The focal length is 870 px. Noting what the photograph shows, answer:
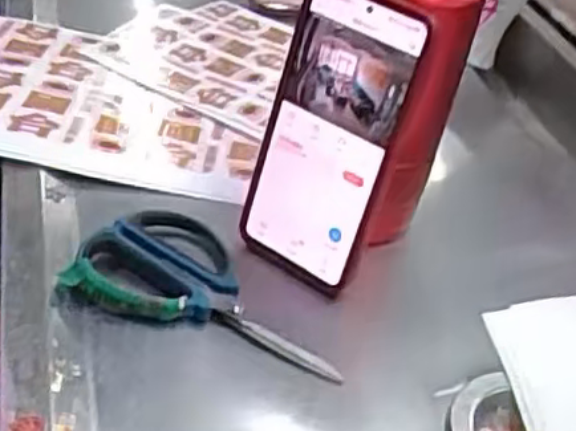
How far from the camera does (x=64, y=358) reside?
0.438m

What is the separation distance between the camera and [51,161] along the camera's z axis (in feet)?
1.893

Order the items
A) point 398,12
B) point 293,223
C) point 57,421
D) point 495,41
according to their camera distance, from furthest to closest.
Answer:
point 495,41 > point 293,223 > point 398,12 > point 57,421

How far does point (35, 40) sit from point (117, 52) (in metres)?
0.066

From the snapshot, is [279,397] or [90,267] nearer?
[279,397]

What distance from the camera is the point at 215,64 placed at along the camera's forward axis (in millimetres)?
756

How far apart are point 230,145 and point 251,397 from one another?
0.252 metres

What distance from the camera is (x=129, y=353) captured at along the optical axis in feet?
1.485

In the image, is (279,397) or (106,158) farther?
(106,158)

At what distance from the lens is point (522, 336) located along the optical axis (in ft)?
1.536

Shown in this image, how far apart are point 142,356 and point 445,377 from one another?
161 millimetres

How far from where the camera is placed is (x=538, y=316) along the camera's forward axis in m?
0.484

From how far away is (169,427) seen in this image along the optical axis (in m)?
0.417

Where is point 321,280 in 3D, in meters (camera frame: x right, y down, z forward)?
(0.020, 0.039, 0.517)

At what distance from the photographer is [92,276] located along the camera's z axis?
489mm

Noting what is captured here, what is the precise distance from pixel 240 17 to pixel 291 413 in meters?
0.505

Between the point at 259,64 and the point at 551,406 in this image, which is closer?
the point at 551,406

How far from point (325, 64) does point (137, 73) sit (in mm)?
264

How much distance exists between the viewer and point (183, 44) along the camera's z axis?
0.780 meters

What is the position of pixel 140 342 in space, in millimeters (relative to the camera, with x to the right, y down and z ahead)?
(-79, 68, 461)

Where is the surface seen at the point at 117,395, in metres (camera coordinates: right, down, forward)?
(-0.084, 0.089, 0.428)

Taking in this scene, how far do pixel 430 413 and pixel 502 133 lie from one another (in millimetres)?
441

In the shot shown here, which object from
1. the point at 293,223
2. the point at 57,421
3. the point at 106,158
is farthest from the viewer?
the point at 106,158
